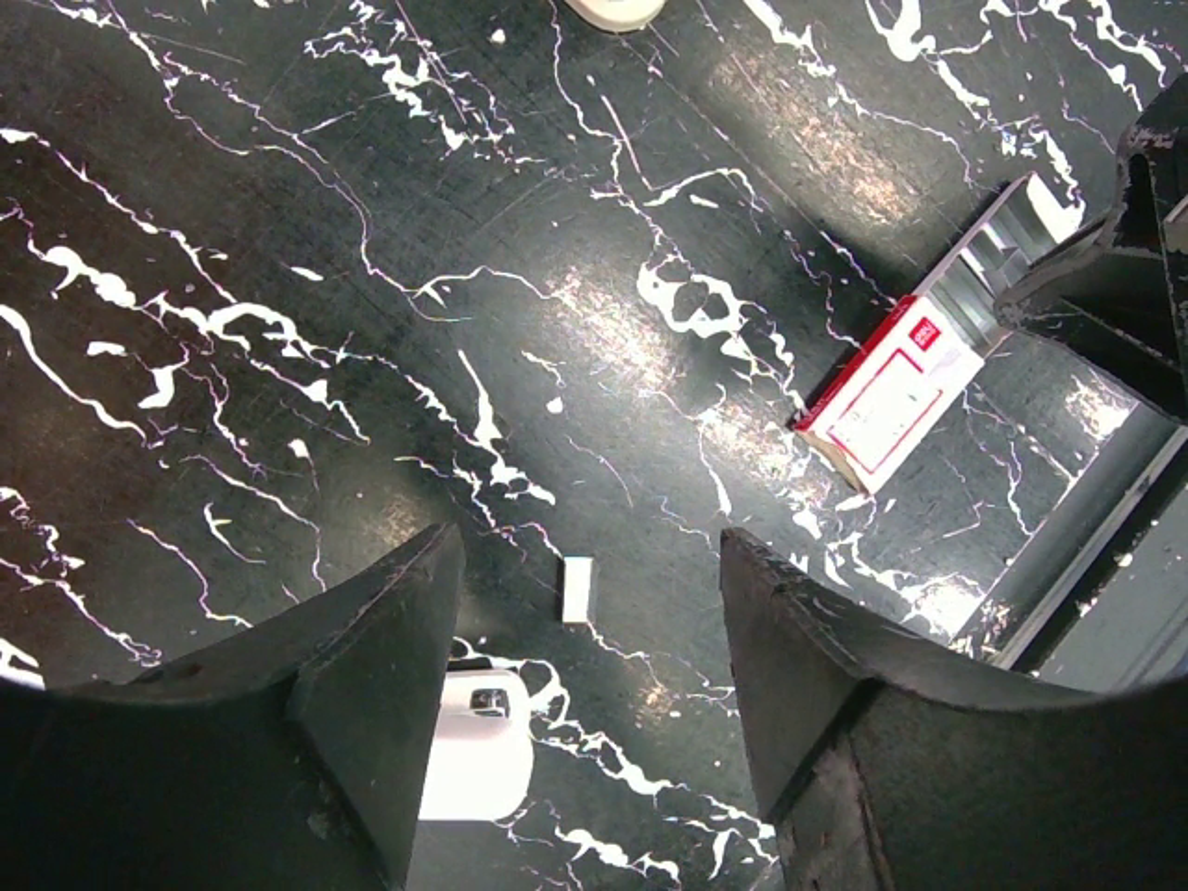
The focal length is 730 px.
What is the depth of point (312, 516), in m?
0.26
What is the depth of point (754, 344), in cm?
27.3
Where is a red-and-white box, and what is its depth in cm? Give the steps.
Location: (917, 362)
Edge pixels: (833, 462), (951, 322)
Apparent size = sqrt((951 - 833)**2 + (462 - 322)**2) = 183 px
Real size ~ 6.9 cm
Depth = focal length * real size / apparent size = 730 * 6.9 / 183 = 27.5 cm
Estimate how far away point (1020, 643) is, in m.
0.33
